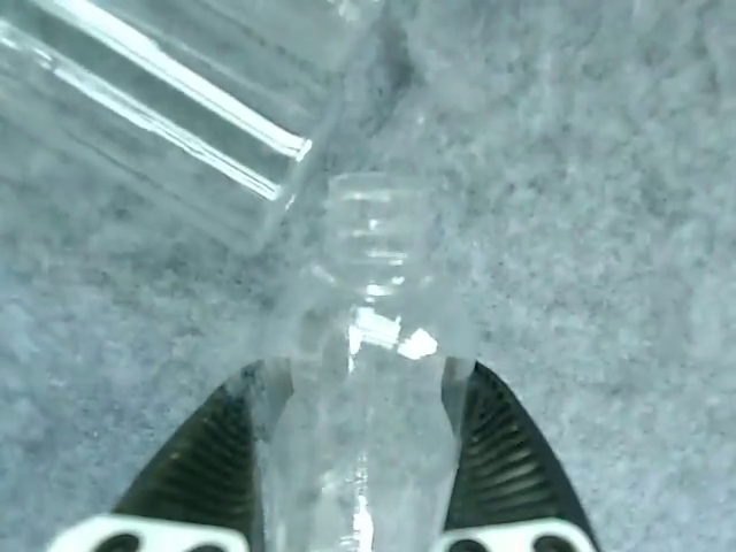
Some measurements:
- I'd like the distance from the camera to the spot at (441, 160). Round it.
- Approx. 0.14 meters.
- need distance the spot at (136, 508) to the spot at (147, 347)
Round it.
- Approx. 0.07 meters.
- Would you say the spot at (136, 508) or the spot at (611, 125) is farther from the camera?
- The spot at (611, 125).
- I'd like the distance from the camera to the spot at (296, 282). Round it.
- Approx. 0.14 meters.
